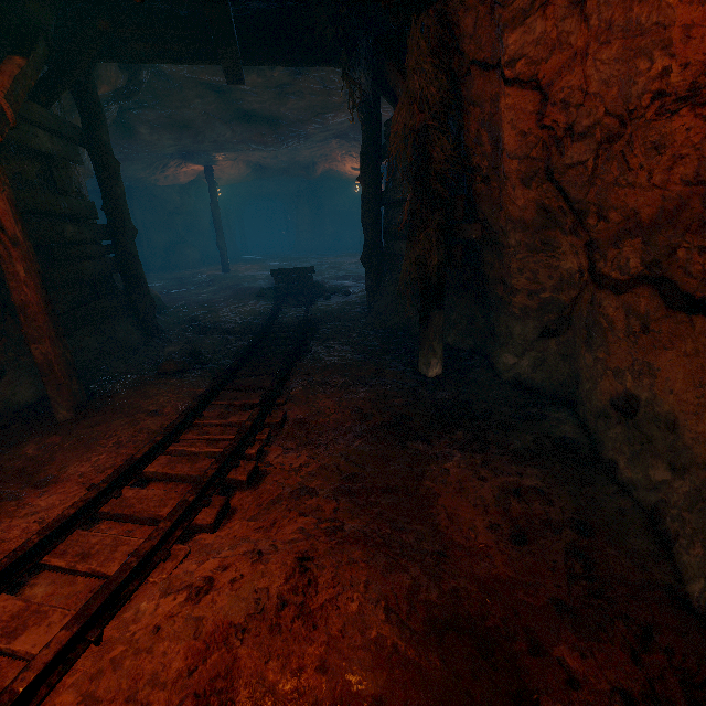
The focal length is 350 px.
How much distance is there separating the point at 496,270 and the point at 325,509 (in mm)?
3031

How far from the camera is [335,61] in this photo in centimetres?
523

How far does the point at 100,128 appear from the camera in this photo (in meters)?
5.16

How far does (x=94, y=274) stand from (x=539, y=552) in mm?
5960

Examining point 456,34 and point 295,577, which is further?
point 456,34

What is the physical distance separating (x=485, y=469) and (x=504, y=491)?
9.8 inches

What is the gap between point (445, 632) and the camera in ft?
5.08

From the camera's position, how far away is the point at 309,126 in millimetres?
10906

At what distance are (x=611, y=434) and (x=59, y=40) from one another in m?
7.63

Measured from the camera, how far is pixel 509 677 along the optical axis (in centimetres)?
141

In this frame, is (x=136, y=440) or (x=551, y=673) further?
(x=136, y=440)

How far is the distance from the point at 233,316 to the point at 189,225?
64.5 feet

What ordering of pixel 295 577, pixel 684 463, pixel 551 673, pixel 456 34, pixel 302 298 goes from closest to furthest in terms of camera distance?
pixel 551 673
pixel 295 577
pixel 684 463
pixel 456 34
pixel 302 298

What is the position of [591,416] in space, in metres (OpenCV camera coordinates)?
(1.99, 0.53, 2.94)

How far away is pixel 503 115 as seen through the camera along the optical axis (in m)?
2.93

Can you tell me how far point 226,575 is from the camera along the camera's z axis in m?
1.85

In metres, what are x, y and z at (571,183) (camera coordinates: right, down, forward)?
(1.70, -1.31, 2.73)

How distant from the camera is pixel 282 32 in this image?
4.74m

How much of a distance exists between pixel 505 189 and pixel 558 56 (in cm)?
95

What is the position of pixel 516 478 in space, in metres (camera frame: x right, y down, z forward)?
(1.23, 0.94, 2.65)

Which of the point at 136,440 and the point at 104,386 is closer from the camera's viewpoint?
the point at 136,440

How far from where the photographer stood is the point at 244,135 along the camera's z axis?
11.1m

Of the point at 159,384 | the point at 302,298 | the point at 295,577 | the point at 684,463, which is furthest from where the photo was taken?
the point at 302,298
